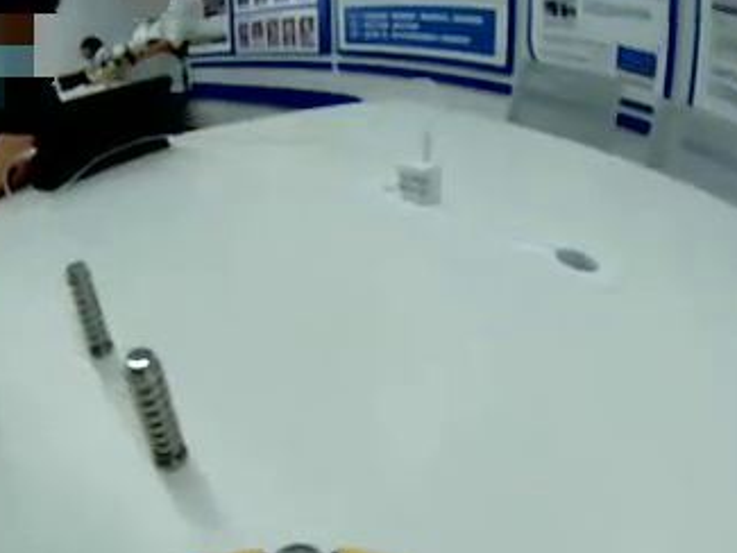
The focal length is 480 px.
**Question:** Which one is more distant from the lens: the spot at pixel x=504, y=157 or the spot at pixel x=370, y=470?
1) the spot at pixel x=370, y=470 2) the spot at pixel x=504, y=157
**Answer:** 2

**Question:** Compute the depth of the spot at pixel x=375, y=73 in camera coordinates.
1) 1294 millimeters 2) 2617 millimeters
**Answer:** 2

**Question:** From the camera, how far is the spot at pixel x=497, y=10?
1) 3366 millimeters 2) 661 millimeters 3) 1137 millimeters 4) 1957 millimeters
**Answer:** 4

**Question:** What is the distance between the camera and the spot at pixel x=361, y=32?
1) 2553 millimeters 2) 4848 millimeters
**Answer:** 1

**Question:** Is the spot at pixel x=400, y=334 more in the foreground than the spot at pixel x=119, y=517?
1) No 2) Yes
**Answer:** 1

